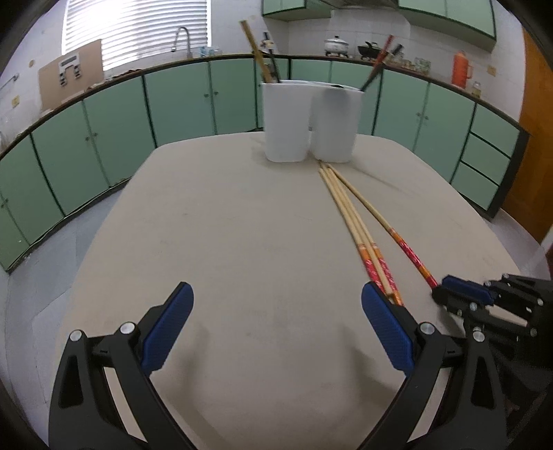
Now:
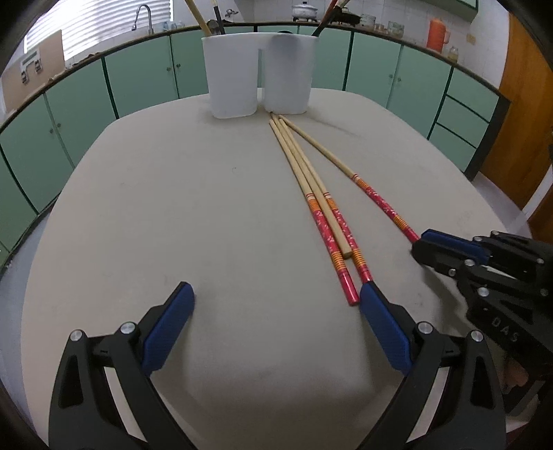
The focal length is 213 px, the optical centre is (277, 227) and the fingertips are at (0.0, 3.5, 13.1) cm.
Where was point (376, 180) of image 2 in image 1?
[408, 233]
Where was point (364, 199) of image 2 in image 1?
[398, 251]
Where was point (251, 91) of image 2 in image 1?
[303, 139]
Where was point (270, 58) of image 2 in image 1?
[322, 110]
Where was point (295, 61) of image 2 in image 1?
[344, 114]
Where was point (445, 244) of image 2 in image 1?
[458, 290]
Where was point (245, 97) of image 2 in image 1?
[298, 144]
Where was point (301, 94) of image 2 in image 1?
[347, 145]
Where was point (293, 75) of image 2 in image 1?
[341, 127]
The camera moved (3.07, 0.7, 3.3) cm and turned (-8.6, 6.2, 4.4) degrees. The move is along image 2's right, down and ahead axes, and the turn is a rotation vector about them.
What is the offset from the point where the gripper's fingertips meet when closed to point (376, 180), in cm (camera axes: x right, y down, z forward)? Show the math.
Same point in image 1: (408, 233)
Lens distortion: too large to triangulate
Estimated depth ≈ 18.2 cm
Right of the camera ≈ 9.3 cm
Down from the camera ≈ -4.4 cm
Offset = (right, down, depth) − fingertips = (9.3, -4.4, 18.2) − (0.0, 3.5, 13.1) = (9.3, -7.9, 5.1) cm
Is that point where the fingertips would close? no
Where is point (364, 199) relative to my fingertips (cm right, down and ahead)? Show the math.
Same point in image 1: (398, 251)
Lens distortion: noticeable, but triangulation still works here
With the camera's turn undone = (398, 251) rotated by (8.6, -6.2, -4.4) degrees = (369, 211)
Shift in y = 211 − 199 = 12 px
Pixels from centre = 211 − 227 = -16 px
Depth = (focal length × move down − pixels from centre × move ahead) / shift = (213 × 0.7 − (-16) × 3.3) / 12 = (149.1 − (-52.8)) / 12 = 201.9 / 12 = 16.8 cm
Right of the camera ≈ 7.3 cm
Down from the camera ≈ -2.3 cm
Offset = (right, down, depth) − fingertips = (7.3, -2.3, 16.8) − (0.0, 3.5, 13.1) = (7.3, -5.8, 3.7) cm
Is that point where the fingertips would close? no
